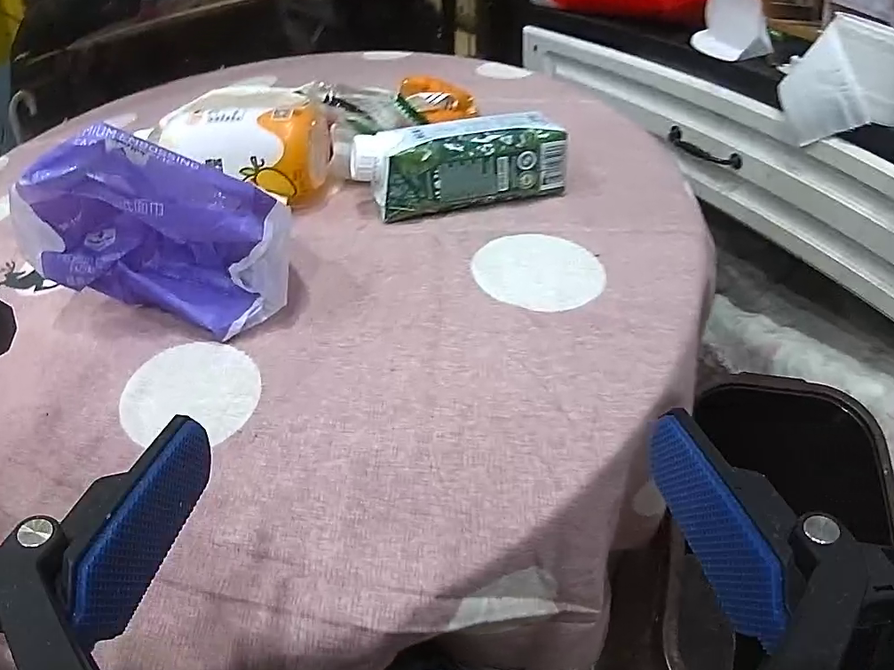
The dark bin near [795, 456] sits 16.5in from the camera.
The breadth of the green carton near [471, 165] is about 2.2in.
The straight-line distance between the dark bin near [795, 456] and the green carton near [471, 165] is 16.5in.
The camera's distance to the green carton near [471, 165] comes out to 12.7in.
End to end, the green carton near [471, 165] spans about 4.9in.
